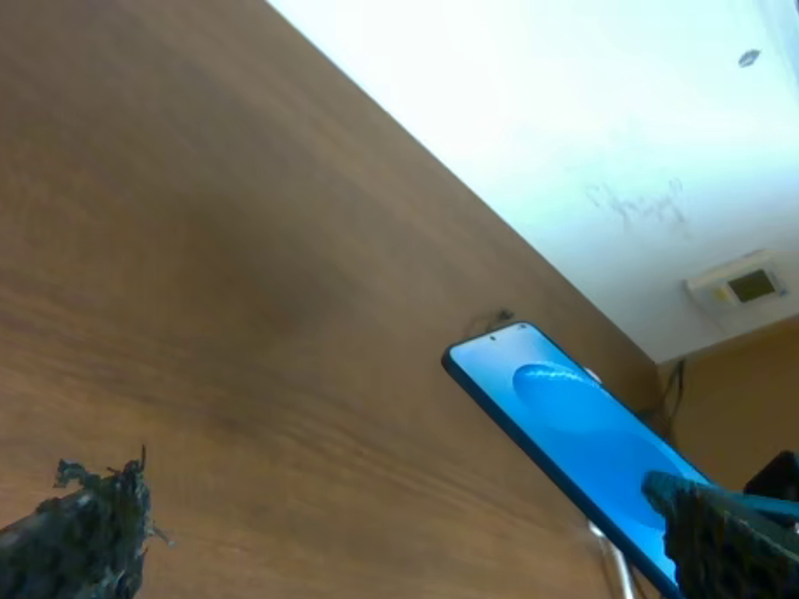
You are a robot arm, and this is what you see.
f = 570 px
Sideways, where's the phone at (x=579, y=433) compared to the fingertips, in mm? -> Around 77 mm right.
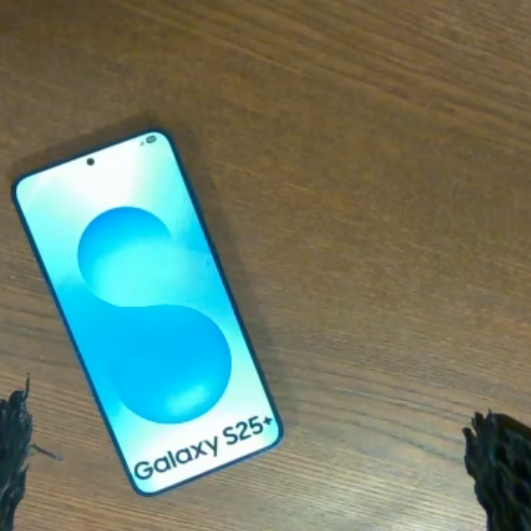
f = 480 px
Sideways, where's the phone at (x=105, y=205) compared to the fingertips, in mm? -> Around 69 mm left.
